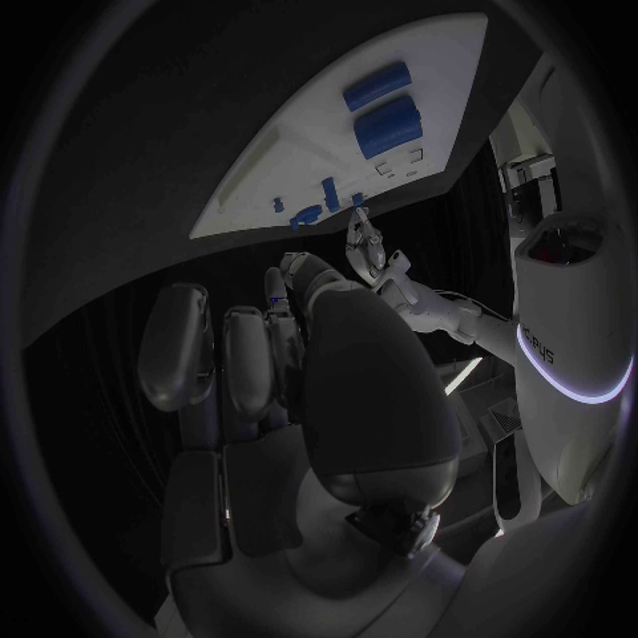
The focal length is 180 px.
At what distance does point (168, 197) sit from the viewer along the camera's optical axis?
0.124m

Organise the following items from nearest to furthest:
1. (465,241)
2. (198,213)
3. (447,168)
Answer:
(198,213) < (447,168) < (465,241)

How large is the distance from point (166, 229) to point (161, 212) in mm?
44

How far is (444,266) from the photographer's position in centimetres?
115.6

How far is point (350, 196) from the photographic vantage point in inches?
13.06

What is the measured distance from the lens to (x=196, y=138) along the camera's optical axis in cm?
8.4

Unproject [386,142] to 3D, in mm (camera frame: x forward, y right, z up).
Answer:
(116, 61, 118)

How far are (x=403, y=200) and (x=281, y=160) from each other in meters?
0.570

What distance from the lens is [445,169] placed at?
29.0cm

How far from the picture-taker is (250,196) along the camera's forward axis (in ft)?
0.579

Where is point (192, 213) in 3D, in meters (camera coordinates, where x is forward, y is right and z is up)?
(0.178, -0.151, 0.104)

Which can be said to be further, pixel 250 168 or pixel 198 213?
pixel 198 213

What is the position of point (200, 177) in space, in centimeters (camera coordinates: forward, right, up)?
(12.7, -10.6, 10.5)

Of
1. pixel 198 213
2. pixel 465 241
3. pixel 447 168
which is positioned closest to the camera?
pixel 198 213

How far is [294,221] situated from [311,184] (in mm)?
153

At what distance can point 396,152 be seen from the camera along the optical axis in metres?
0.163

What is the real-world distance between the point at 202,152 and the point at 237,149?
30 mm

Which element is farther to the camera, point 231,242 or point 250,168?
point 231,242

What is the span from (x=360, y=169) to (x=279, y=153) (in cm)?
15.4

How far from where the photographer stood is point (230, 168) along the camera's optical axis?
135mm

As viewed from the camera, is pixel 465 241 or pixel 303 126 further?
pixel 465 241

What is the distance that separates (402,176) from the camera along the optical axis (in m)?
0.279

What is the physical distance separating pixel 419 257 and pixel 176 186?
1.398 meters
